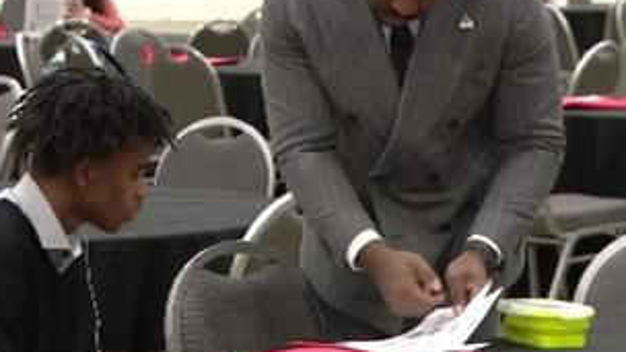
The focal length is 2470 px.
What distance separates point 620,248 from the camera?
4330 millimetres

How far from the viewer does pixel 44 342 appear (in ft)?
11.2

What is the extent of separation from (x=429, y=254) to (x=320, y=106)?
0.95 ft

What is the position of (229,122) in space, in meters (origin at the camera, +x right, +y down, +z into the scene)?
(-0.23, -0.15, 6.75)

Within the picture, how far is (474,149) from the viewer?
3.96 m

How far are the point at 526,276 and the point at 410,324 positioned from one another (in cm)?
399

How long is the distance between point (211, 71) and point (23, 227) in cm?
604

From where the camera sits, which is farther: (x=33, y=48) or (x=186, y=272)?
(x=33, y=48)

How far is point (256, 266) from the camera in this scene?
5058 mm

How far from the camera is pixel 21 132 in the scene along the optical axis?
3.57m

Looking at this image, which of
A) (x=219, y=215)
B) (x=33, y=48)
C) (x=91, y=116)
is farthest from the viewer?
(x=33, y=48)

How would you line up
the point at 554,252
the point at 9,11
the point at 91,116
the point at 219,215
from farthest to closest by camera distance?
the point at 9,11 → the point at 554,252 → the point at 219,215 → the point at 91,116

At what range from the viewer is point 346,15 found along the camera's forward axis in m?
3.82

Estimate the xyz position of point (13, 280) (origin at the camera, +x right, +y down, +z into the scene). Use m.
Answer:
(-0.41, 0.14, 3.33)

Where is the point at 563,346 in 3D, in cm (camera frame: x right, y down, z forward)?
(39, 27, 386)

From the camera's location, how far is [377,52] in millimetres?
3826

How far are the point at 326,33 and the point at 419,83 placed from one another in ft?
0.54

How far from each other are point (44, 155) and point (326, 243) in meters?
0.53

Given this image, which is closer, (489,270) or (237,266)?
(489,270)

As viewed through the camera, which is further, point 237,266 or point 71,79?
point 237,266

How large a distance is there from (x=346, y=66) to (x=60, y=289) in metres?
0.65

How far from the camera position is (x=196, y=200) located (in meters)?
6.08

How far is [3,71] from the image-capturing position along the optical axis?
12.1 m
